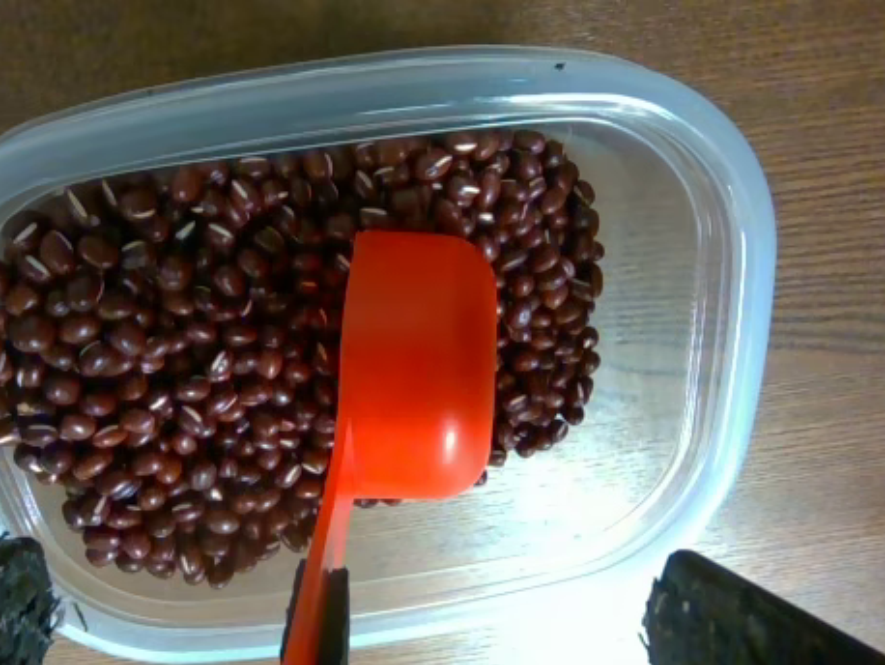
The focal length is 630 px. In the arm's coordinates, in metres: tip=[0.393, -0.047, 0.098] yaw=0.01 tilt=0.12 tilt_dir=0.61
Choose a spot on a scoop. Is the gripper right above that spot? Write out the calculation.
Scoop: at (414, 422)
Spot straight below the gripper: (344, 469)
Gap right in the image ~ 0.013 m
Gap up in the image ~ 0.011 m
Image right, in the arm's axes = (cos(yaw), sin(yaw)) = (cos(0.01), sin(0.01)) = (1.000, 0.010)
Image up, in the arm's axes = (-sin(yaw), cos(yaw)) = (-0.010, 1.000)
Move = gap right * image right + gap up * image up = 0.013 * (1.000, 0.010) + 0.011 * (-0.010, 1.000) = (0.013, 0.011) m
Goal = tip + move = (0.393, -0.047) + (0.013, 0.011) = (0.406, -0.036) m
Length of the move = sqrt(0.013**2 + 0.011**2) = 0.017 m
Lined up (within 0.02 m)? 0.017 < 0.02, so yes
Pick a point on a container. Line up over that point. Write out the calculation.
Container: at (594, 513)
Spot straight below the gripper: (344, 469)
Gap right in the image ~ 0.096 m
Gap up in the image ~ -0.071 m
Image right, in the arm's axes = (cos(yaw), sin(yaw)) = (cos(0.01), sin(0.01)) = (1.000, 0.010)
Image up, in the arm's axes = (-sin(yaw), cos(yaw)) = (-0.010, 1.000)
Move = gap right * image right + gap up * image up = 0.096 * (1.000, 0.010) + (-0.071) * (-0.010, 1.000) = (0.097, -0.070) m
Goal = tip + move = (0.393, -0.047) + (0.097, -0.070) = (0.490, -0.117) m
Length of the move = sqrt(0.097**2 + (-0.070)**2) = 0.120 m
Lined up before moving (within 0.02 m)? 0.120 >= 0.02, so no
